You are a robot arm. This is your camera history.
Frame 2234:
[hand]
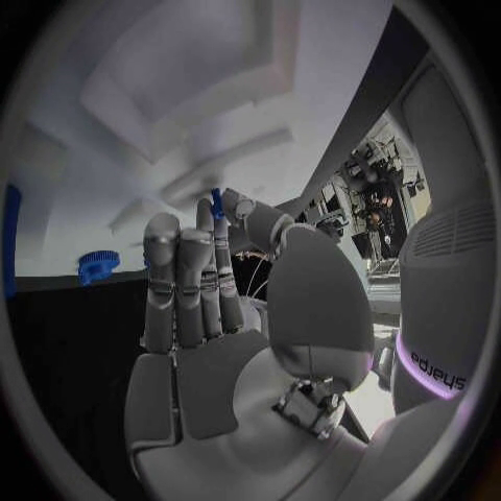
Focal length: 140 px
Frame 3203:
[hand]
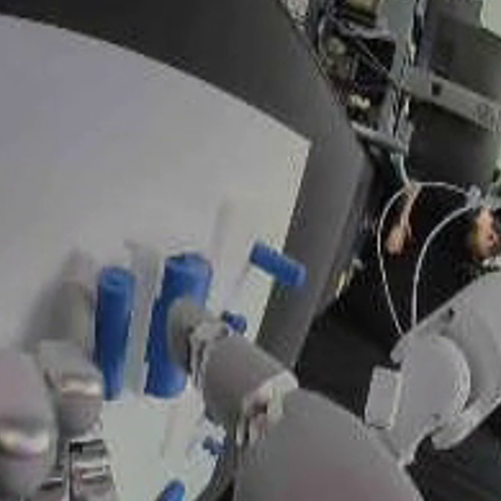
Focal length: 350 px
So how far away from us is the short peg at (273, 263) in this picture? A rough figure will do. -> around 26 cm
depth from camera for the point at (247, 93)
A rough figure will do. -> around 21 cm
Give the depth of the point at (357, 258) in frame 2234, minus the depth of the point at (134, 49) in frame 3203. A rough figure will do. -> 256 cm
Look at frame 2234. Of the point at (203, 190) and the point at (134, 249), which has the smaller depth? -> the point at (203, 190)
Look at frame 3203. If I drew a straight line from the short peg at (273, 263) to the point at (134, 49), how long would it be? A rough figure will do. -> around 16 cm
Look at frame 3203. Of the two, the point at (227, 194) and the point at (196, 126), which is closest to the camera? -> the point at (196, 126)
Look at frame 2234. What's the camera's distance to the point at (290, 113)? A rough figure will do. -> around 7 cm
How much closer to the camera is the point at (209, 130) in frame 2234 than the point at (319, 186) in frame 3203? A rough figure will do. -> 36 cm
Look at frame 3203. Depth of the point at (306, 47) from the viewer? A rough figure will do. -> around 27 cm
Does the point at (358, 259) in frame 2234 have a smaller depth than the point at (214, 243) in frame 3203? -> no
